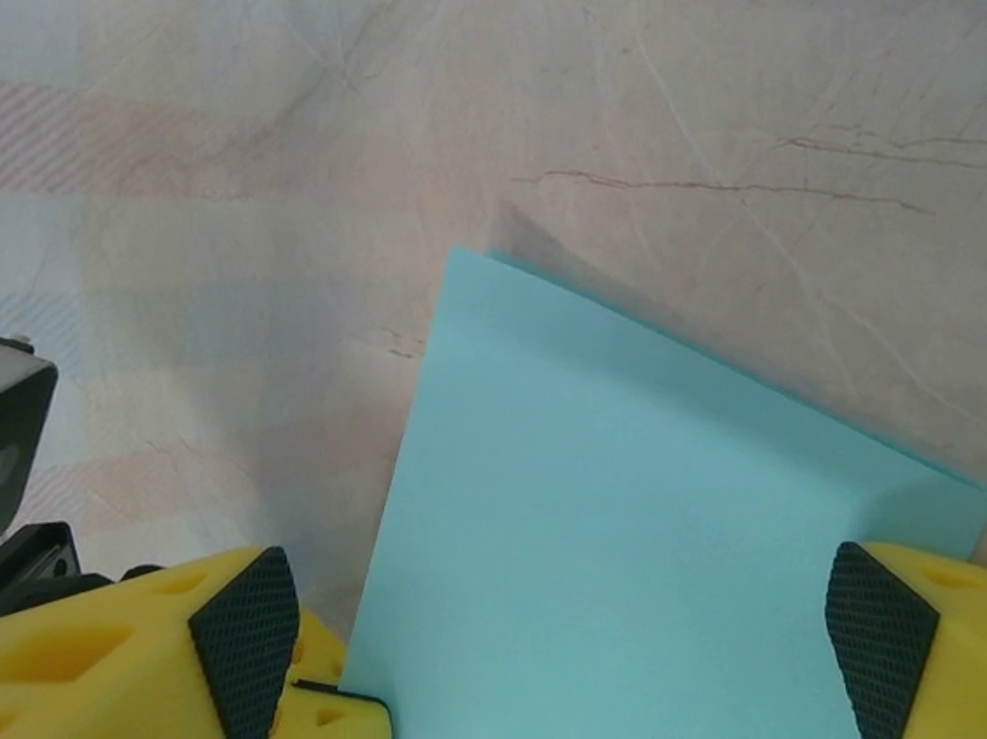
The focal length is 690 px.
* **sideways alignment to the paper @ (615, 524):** Right by 0.4 in.
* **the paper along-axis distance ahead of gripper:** 0.9 in.
